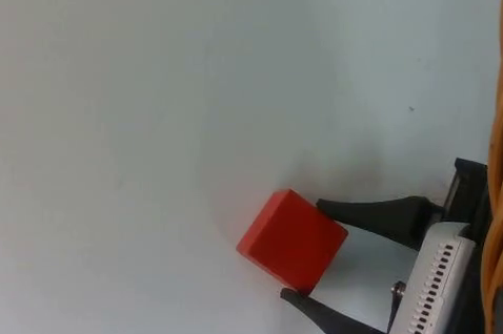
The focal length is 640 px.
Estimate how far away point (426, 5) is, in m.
0.49
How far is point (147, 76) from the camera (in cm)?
43.2
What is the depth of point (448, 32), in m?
0.49
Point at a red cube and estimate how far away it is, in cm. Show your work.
Position in the image: (293, 239)
Edge pixels: (258, 216), (327, 264)
Apparent span = √((327 − 258)² + (264 − 216)²) = 84 px
True span ≈ 5.4 cm
Depth = focal length × true span / apparent span = 640 × 5.4 / 84 = 41.1 cm
